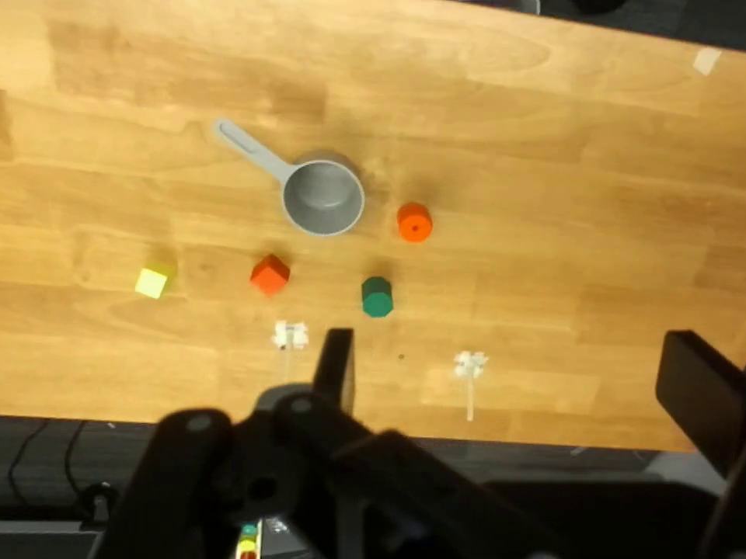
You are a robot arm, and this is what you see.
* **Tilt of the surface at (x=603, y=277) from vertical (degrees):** 90 deg
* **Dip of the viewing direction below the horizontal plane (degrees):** 59 deg
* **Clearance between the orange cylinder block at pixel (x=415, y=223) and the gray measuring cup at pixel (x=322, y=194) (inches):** 1.6 in
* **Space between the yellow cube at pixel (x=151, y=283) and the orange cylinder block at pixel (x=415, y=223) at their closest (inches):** 10.8 in
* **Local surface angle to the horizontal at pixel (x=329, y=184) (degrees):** 2 deg
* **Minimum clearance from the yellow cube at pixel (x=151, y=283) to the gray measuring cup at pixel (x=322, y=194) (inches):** 6.6 in
